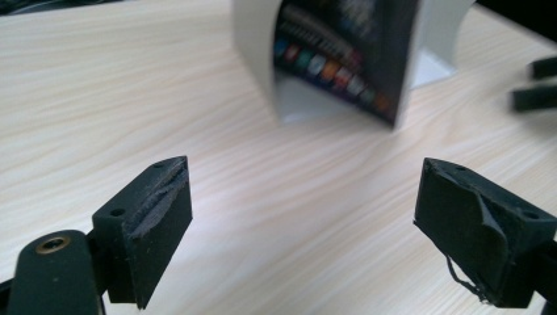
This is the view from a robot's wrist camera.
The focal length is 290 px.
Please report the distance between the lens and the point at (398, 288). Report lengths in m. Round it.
0.17
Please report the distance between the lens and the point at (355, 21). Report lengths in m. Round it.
0.22
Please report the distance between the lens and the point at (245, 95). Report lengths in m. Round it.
0.27
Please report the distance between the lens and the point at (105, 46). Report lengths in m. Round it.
0.30
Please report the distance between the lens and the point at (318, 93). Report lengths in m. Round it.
0.28
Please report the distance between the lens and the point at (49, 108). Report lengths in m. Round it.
0.23
